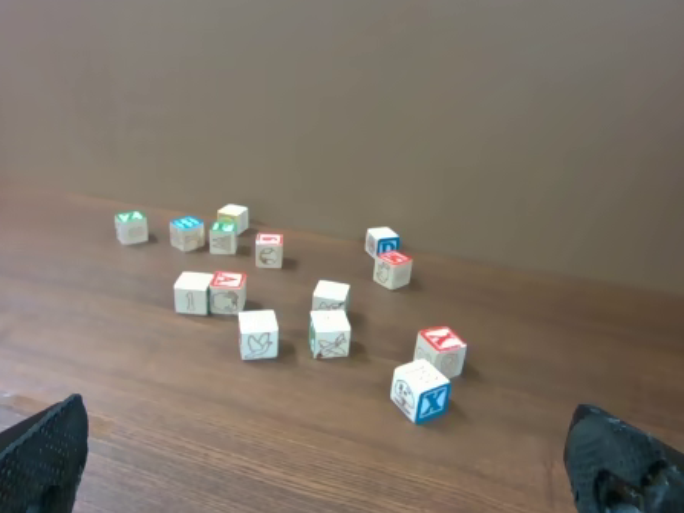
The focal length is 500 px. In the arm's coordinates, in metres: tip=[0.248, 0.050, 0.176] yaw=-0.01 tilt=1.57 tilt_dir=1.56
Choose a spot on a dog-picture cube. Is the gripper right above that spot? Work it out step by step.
Dog-picture cube: at (442, 348)
Where the gripper would land: below the image
Offset right in the image ≈ 0.101 m
Offset up in the image ≈ 0.253 m
Image right, in the arm's axes = (cos(yaw), sin(yaw)) = (cos(-0.01), sin(-0.01)) = (1.000, -0.010)
Image up, in the arm's axes = (-sin(yaw), cos(yaw)) = (0.010, 1.000)
Move = offset right × image right + offset up × image up = 0.101 × (1.000, -0.010) + 0.253 × (0.010, 1.000) = (0.104, 0.252) m
Goal = tip + move = (0.248, 0.050) + (0.104, 0.252) = (0.352, 0.302) m
Length of the move = √(0.104² + 0.252²) = 0.273 m
Lined up (within 0.02 m)? 0.273 ≥ 0.02, so no
